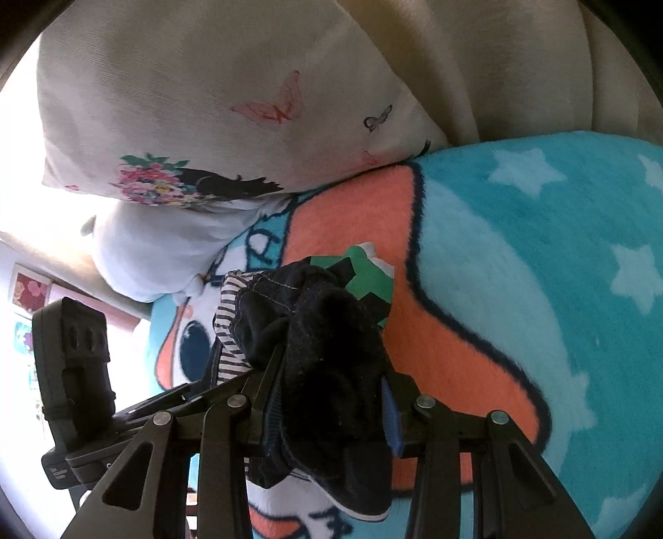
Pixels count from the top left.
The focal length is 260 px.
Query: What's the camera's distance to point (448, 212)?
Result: approx. 161 mm
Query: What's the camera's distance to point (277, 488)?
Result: approx. 167 mm
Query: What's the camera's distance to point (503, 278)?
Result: approx. 130 mm
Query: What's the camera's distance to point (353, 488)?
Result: approx. 99 mm
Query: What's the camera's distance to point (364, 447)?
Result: approx. 101 mm
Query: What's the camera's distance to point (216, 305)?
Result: approx. 304 mm
